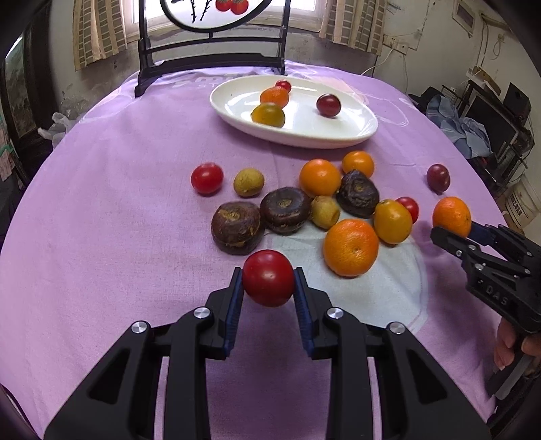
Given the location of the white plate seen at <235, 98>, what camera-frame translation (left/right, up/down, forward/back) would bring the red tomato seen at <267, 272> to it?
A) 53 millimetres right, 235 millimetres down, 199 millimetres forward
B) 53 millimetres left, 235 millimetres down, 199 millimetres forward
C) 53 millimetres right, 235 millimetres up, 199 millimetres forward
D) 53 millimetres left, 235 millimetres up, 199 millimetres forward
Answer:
D
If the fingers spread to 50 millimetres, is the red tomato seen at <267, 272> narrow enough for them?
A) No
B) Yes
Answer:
B
